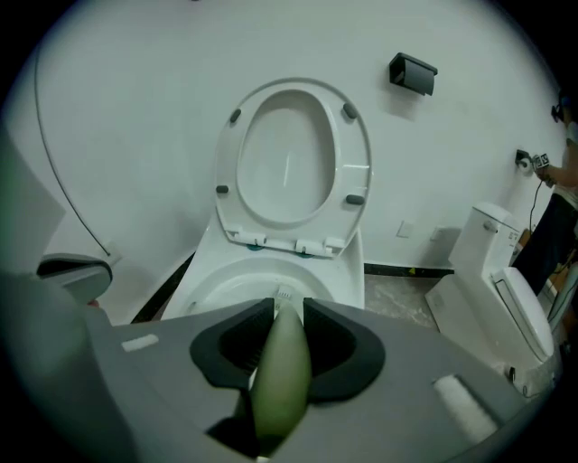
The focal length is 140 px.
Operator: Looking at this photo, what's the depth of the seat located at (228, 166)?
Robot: The range from the camera to the seat located at (228, 166) is 11.6 inches.
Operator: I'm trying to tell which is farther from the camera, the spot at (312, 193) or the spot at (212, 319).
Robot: When the spot at (312, 193) and the spot at (212, 319) are compared by camera distance, the farther is the spot at (312, 193).
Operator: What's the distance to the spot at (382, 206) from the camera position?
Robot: The z-distance from the camera to the spot at (382, 206) is 22.5 inches.
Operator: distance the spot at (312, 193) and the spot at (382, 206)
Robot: As the crow flies, the spot at (312, 193) to the spot at (382, 206) is 19.0 inches.
